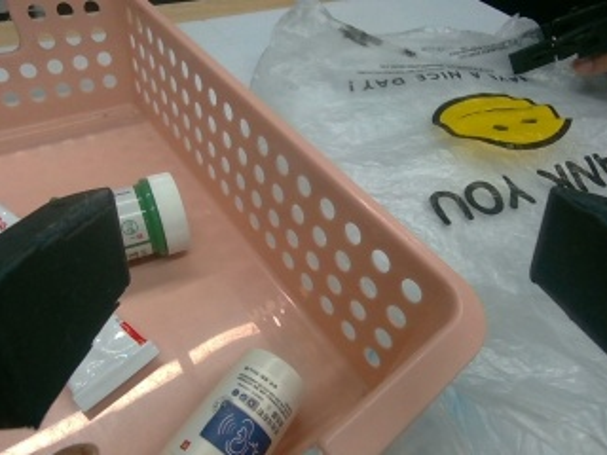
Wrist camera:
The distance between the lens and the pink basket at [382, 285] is 5.9 inches.
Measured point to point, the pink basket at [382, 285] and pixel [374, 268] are 0.3 inches apart.
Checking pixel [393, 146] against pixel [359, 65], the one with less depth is pixel [393, 146].
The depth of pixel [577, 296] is 2.9 inches.
